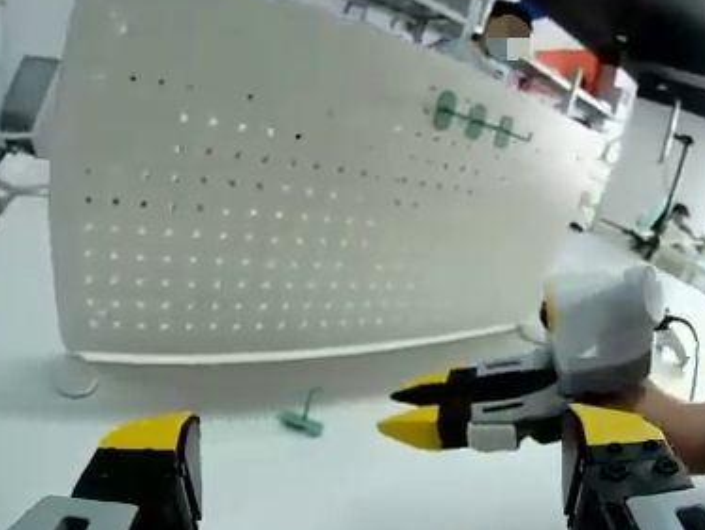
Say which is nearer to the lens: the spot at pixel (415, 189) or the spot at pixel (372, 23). the spot at pixel (415, 189)
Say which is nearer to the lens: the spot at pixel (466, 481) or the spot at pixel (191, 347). the spot at pixel (466, 481)
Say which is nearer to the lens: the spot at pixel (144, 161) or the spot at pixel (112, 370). the spot at pixel (144, 161)
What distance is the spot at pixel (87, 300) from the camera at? It's 12.8 inches away.
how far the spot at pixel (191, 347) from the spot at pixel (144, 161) 8.1 inches or so.
